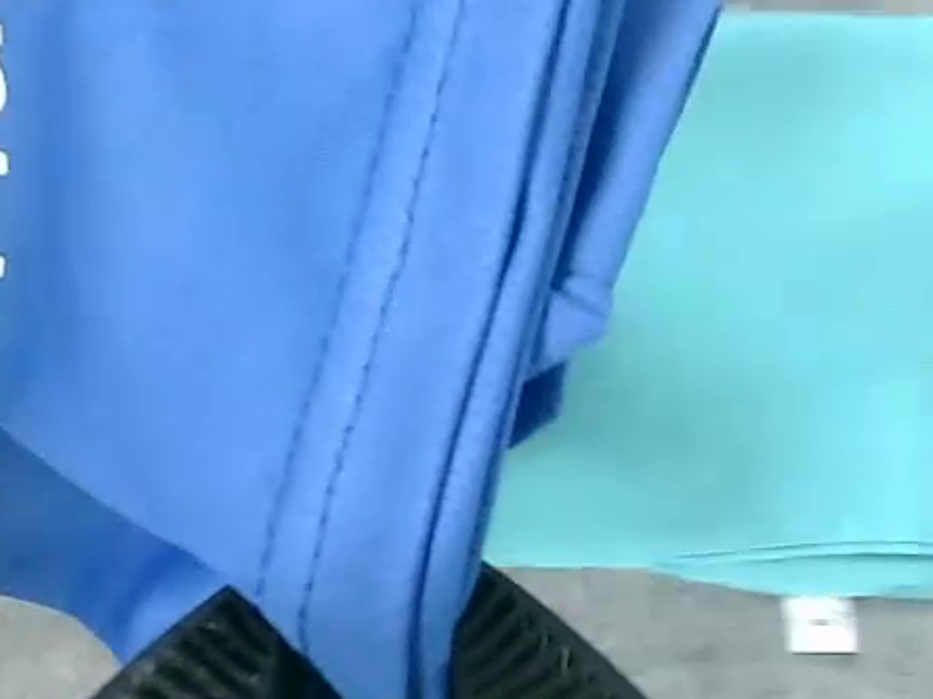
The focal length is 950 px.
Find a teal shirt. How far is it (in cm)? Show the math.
Location: (828, 280)
Edge pixels: (752, 588), (852, 15)
Size in the image = √((852 - 752)² + (588 - 15)²) = 582 px
Actual size ≈ 14.3 cm
Distance = focal length × actual size / size in the image = 950 × 14.3 / 582 = 23.3 cm
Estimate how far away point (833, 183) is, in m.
0.236
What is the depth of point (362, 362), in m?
0.099
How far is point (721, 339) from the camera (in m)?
0.245
